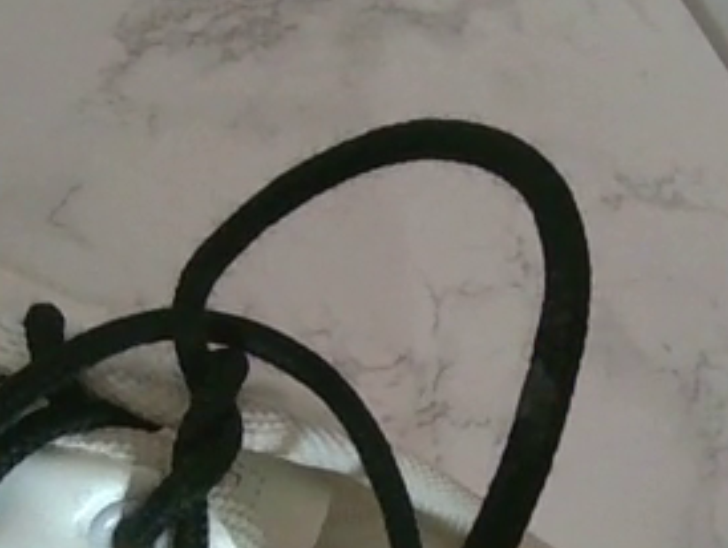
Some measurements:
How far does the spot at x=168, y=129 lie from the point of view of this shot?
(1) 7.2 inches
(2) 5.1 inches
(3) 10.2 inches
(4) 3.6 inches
(3) 10.2 inches

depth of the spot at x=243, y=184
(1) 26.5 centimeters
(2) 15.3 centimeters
(1) 26.5 centimeters

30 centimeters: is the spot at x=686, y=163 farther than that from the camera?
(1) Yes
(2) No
(1) Yes

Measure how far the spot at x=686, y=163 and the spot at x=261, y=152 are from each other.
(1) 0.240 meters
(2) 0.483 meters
(1) 0.240 meters

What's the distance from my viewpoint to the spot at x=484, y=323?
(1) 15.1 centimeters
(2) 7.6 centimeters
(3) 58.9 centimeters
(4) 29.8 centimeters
(4) 29.8 centimeters

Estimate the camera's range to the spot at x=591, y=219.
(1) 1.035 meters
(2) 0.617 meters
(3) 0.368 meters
(3) 0.368 meters

